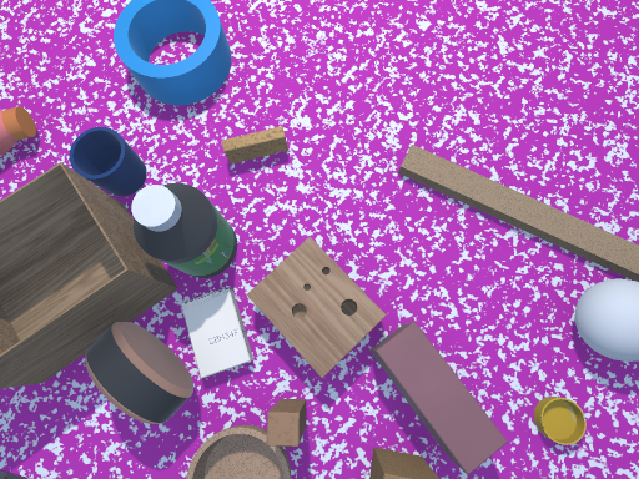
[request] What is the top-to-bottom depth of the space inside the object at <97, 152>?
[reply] ~51 mm
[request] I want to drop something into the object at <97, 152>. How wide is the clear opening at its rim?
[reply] ~43 mm
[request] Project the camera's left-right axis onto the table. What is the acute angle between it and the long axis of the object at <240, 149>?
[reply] ~14 deg
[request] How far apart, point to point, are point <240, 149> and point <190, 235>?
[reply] ~125 mm
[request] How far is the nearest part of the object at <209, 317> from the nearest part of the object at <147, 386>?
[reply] ~7 mm
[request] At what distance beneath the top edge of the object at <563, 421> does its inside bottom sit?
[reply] ~11 mm
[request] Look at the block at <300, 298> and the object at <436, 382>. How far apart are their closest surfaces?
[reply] ~13 mm
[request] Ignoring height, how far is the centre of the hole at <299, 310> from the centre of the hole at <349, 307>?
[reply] ~41 mm
